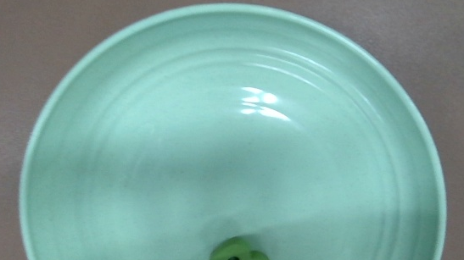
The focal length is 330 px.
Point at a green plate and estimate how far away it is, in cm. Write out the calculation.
Pixel: (214, 124)
Endpoints: (20, 190), (444, 190)
Size in the image = 444 - 20 = 424 px
Actual size ~ 19.2 cm
Distance from the camera = focal length * actual size / size in the image = 330 * 19.2 / 424 = 14.9 cm
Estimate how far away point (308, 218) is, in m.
0.172
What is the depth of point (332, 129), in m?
0.161
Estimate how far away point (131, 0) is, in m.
0.156
